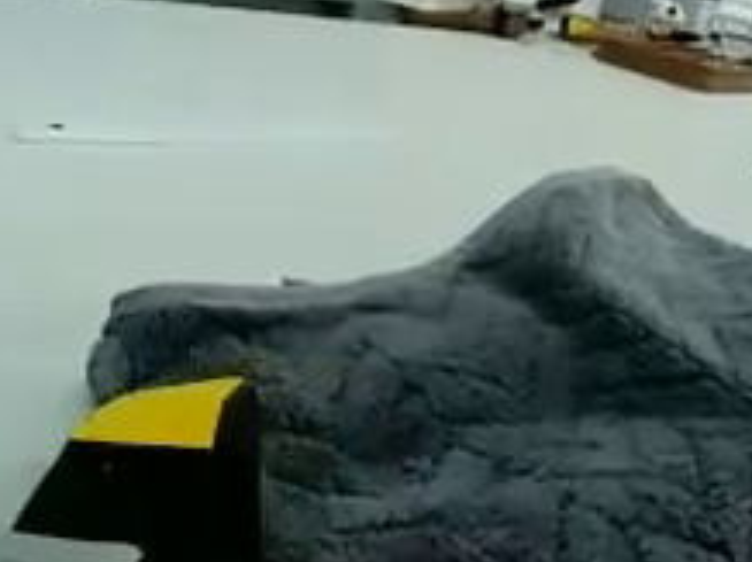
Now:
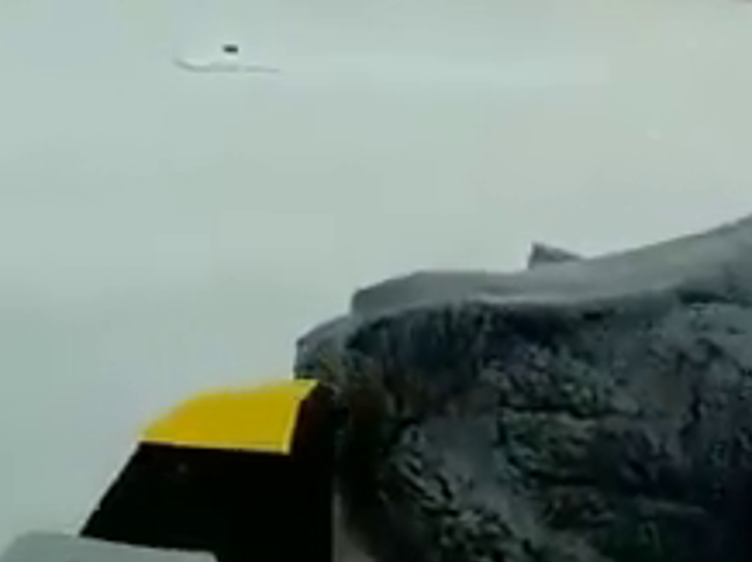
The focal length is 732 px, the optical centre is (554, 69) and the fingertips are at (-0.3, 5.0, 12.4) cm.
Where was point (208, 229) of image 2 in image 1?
[52, 269]
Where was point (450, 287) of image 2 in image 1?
[175, 293]
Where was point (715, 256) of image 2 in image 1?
[404, 278]
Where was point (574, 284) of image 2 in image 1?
[277, 296]
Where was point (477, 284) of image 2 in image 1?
[195, 291]
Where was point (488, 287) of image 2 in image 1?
[201, 293]
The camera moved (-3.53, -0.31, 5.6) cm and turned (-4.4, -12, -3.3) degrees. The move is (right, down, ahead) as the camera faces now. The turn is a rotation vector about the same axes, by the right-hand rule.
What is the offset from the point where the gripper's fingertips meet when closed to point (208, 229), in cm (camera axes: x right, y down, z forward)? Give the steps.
Match in image 1: (52, 269)
Lens distortion: too large to triangulate
Estimated depth ≈ 21.1 cm
Right of the camera ≈ -11.0 cm
Down from the camera ≈ 5.1 cm
Offset = (right, down, depth) - fingertips = (-11.0, 5.1, 21.1) - (-0.3, 5.0, 12.4) = (-10.7, 0.1, 8.7) cm
Between the fingers? no
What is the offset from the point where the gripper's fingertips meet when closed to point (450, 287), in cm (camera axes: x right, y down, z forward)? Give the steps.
Match in image 1: (175, 293)
Lens distortion: too large to triangulate
Estimated depth ≈ 13.2 cm
Right of the camera ≈ -1.9 cm
Down from the camera ≈ 4.1 cm
Offset = (right, down, depth) - fingertips = (-1.9, 4.1, 13.2) - (-0.3, 5.0, 12.4) = (-1.6, -0.9, 0.8) cm
Between the fingers? maybe
